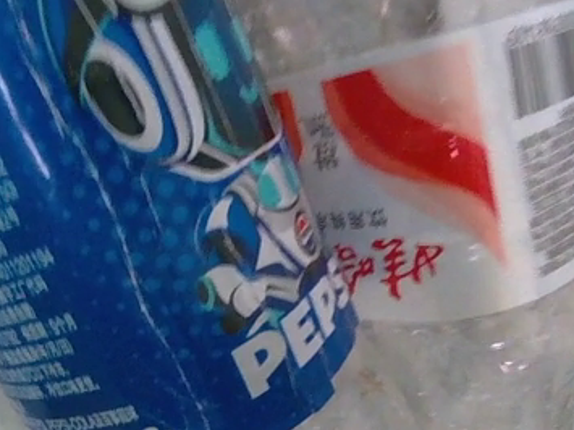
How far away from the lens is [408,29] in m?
0.10

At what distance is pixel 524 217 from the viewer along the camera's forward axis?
110mm

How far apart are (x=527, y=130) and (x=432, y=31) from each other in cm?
2.4

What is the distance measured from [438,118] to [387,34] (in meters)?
0.02

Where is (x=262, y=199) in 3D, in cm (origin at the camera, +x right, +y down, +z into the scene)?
(-0.3, -0.2, 8.7)

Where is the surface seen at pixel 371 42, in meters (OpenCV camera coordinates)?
(0.014, -0.028, 0.107)

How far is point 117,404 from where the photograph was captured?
8.0cm

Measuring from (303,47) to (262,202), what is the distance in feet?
0.13

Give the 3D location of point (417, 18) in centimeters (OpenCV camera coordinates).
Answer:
(2.1, -3.1, 10.5)

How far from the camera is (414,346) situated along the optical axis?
0.395ft

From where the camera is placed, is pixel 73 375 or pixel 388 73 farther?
pixel 388 73

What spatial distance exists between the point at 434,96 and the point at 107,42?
55mm

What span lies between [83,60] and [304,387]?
5.2 centimetres

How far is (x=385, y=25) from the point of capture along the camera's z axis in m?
0.11

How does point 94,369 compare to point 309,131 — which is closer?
point 94,369

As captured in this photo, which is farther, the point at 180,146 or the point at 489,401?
the point at 489,401

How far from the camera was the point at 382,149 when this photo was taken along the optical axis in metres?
0.11

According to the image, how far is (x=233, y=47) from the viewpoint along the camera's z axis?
0.292 ft

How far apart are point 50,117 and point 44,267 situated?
0.70 inches

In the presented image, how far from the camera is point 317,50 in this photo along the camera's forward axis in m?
0.11

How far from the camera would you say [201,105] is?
0.265 feet
